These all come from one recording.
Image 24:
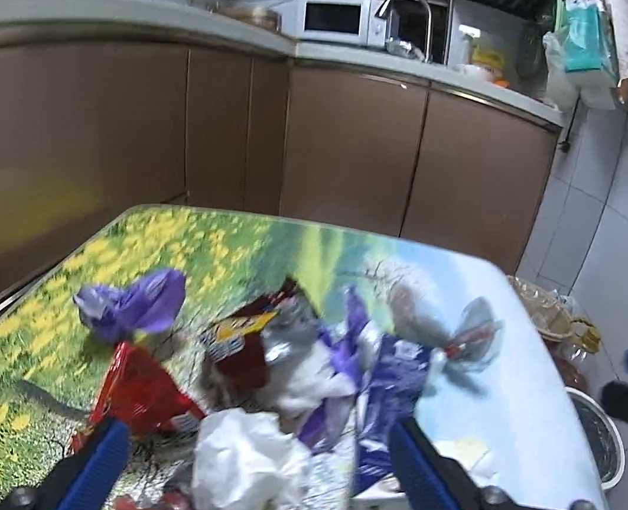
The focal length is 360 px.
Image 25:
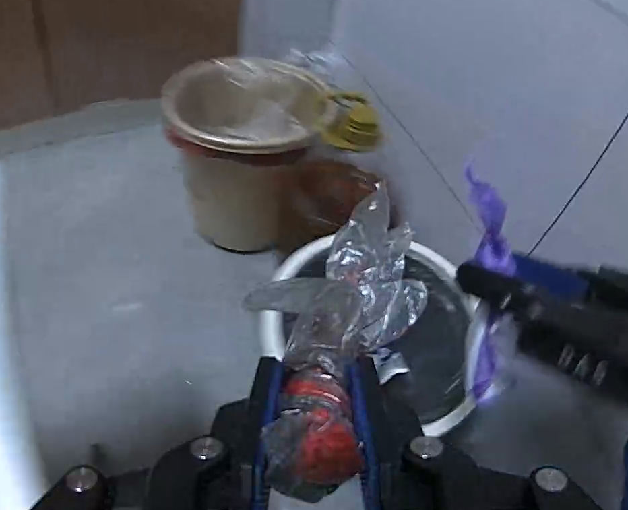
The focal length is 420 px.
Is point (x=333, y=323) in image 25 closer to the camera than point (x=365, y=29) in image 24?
yes
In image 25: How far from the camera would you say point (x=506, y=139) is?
about 15.5 inches
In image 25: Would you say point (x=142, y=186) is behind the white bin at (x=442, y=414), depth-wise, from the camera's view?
yes
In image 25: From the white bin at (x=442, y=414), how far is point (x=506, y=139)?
about 11.4 inches
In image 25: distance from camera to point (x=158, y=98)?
about 35.7 inches
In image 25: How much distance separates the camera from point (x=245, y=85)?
about 27.0 inches
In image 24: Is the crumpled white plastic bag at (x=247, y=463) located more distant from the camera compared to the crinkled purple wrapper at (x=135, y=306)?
no
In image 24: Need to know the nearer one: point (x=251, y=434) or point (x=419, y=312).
point (x=251, y=434)
